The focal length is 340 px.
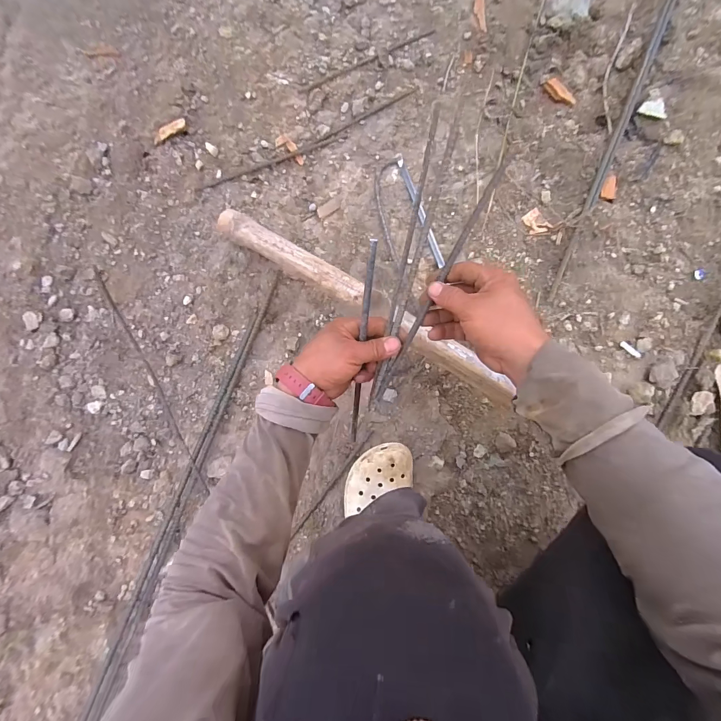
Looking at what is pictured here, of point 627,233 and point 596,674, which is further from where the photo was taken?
point 627,233

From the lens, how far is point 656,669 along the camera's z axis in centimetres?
27.7

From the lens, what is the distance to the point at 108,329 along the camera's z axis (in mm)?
634

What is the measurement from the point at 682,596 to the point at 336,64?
0.924 metres

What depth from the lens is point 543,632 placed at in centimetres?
31.4

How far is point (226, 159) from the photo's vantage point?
66.2 centimetres

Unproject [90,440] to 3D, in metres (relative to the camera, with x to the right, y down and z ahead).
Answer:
(-0.487, 0.143, 0.616)

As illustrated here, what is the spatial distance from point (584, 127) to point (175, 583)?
98.7 centimetres

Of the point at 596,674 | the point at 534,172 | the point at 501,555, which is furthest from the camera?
the point at 534,172

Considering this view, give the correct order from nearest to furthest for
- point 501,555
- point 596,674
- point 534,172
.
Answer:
point 596,674, point 501,555, point 534,172

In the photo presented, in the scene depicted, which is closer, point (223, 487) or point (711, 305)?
point (223, 487)

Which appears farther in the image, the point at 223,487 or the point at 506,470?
the point at 506,470

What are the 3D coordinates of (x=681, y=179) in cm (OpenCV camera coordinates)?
(59.1, -33.3, 63.0)

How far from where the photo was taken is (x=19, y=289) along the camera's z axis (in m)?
0.652

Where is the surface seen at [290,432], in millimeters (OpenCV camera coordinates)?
(-74, 76, 363)

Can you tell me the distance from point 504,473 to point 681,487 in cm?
38.5

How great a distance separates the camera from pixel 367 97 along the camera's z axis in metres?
0.679

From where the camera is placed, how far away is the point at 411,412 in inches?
24.04

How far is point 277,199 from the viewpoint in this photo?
666 millimetres

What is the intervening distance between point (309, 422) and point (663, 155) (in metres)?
0.805

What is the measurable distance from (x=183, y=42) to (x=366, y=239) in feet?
1.885

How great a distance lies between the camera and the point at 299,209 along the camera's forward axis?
67.6cm

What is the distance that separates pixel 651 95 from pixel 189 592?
1.051 metres
